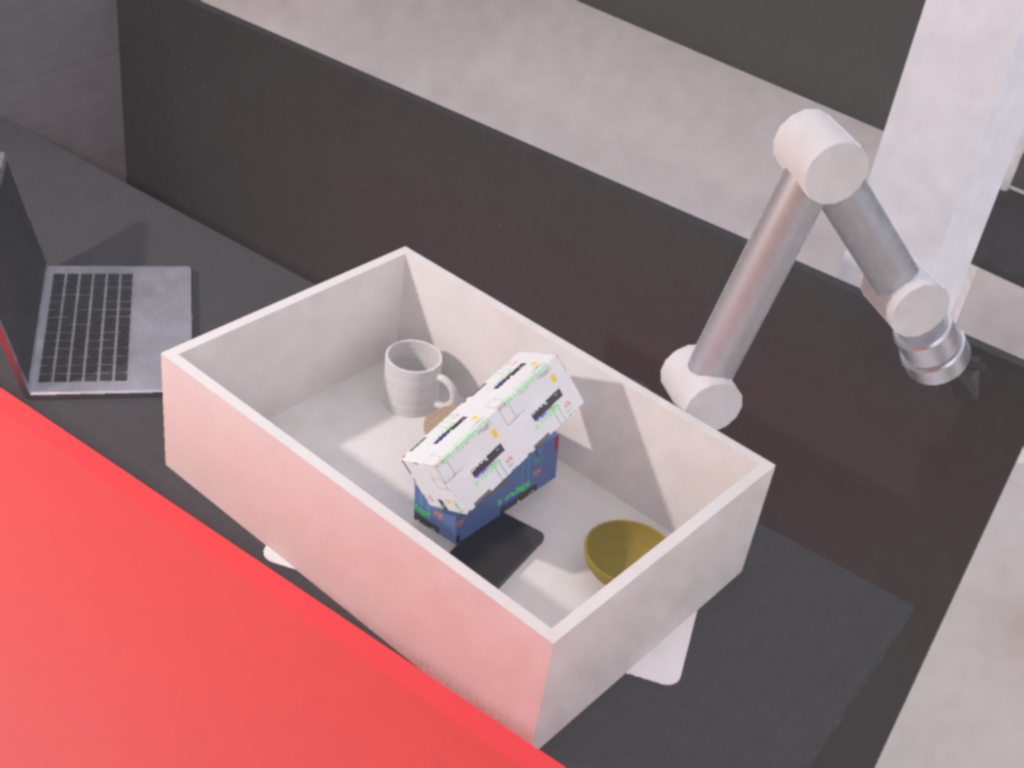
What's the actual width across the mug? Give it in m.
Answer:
0.09 m
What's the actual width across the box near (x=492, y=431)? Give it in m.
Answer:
0.10 m
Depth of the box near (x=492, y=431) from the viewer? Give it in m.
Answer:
1.47 m
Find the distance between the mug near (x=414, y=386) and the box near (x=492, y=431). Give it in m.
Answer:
0.26 m
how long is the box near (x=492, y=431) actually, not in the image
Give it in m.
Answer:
0.22 m
